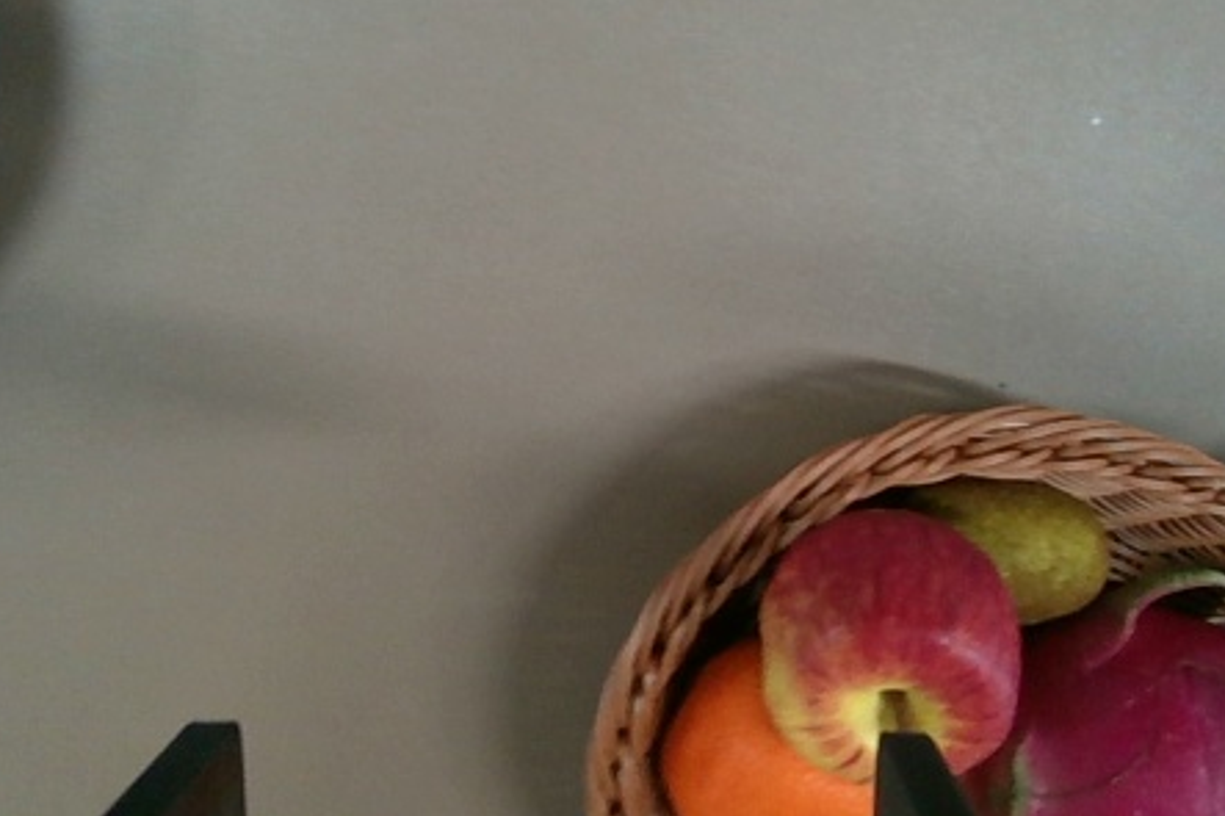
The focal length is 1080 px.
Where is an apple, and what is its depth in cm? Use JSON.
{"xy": [886, 609], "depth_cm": 26.9}
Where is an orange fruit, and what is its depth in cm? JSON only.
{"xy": [764, 811], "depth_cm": 31.5}
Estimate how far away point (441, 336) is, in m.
0.352
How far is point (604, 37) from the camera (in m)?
0.332
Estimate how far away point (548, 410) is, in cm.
36.2
